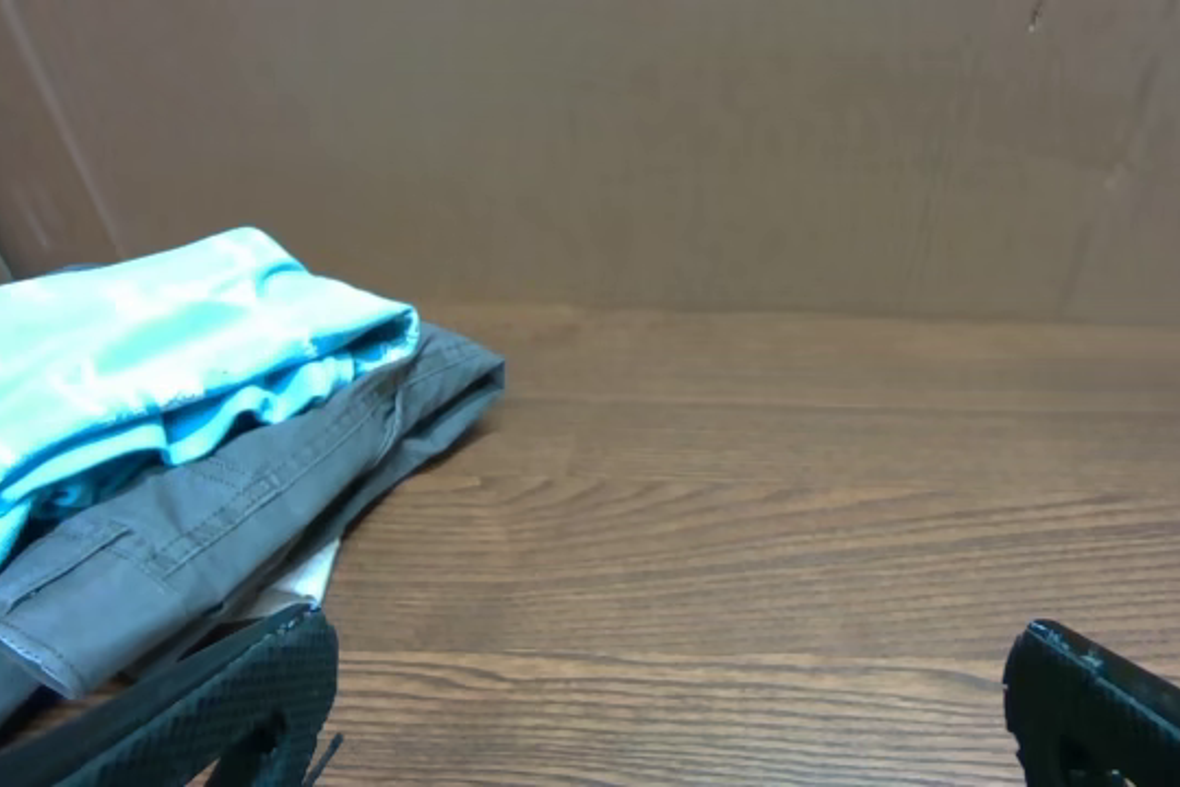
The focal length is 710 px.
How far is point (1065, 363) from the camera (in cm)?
55.6
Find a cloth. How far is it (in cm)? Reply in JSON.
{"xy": [173, 554], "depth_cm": 25.5}
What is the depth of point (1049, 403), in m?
0.503
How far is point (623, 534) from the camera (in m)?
0.365
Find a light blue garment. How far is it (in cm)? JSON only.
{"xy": [158, 346], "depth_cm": 31.6}
